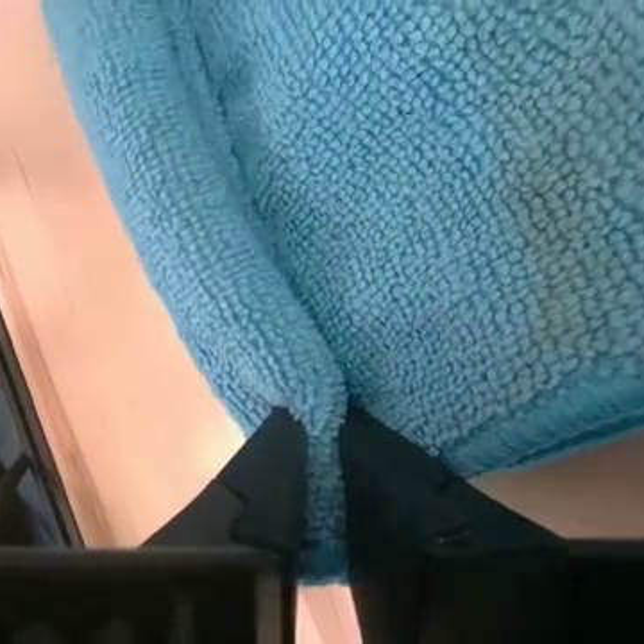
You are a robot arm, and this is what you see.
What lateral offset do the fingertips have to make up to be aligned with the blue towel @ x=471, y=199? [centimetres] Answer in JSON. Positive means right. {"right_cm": 2.3}
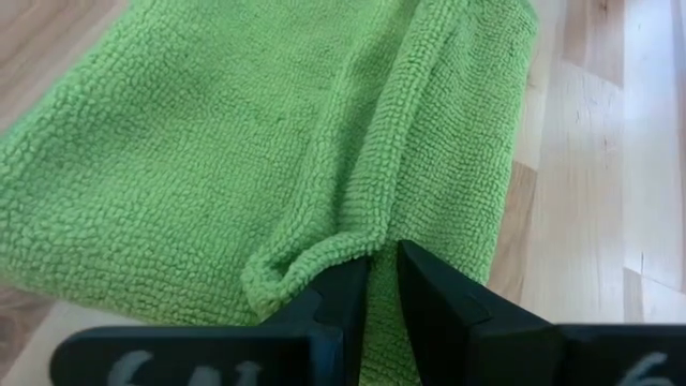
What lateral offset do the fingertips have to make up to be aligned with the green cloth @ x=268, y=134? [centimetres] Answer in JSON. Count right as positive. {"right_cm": -3.8}
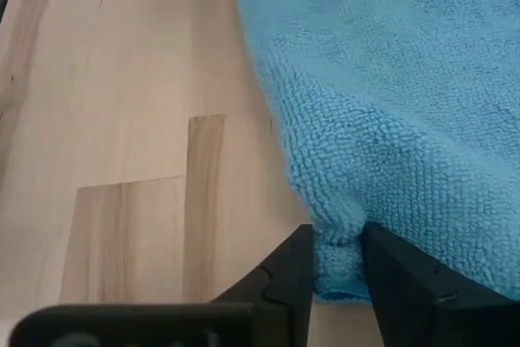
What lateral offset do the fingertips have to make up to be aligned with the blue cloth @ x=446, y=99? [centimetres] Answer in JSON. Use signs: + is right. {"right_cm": 4.0}
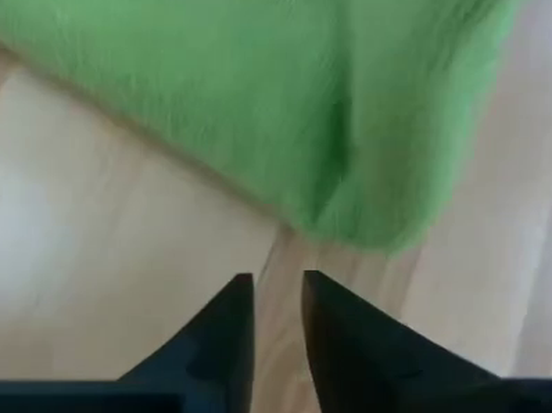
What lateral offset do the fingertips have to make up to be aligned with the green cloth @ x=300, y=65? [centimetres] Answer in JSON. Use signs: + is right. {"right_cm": 1.1}
